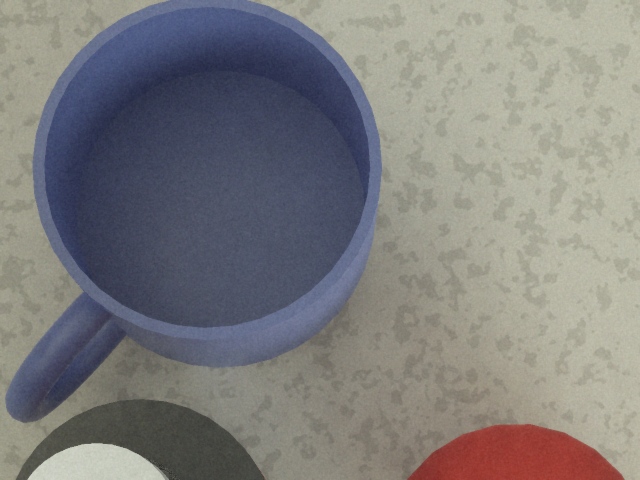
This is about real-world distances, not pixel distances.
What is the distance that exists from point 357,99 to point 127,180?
0.10 m

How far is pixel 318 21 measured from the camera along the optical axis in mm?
645

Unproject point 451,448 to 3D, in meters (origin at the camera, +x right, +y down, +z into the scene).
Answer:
(0.035, 0.055, 0.582)

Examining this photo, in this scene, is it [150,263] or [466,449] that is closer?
[466,449]

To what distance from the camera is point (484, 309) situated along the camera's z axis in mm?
632

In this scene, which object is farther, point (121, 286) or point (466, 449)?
point (121, 286)

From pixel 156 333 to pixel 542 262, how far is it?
0.13m

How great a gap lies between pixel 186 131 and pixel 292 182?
3.4 cm

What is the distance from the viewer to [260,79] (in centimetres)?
63.8

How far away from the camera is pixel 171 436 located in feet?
1.53

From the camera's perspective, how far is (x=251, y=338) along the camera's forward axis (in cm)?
56.6

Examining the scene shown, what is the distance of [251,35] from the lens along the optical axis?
0.59m

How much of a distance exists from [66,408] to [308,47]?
0.13 m

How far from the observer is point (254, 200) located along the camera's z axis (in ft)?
2.08

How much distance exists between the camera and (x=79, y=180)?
63.2 centimetres

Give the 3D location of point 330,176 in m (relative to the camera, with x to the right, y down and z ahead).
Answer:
(0.003, -0.018, 0.634)
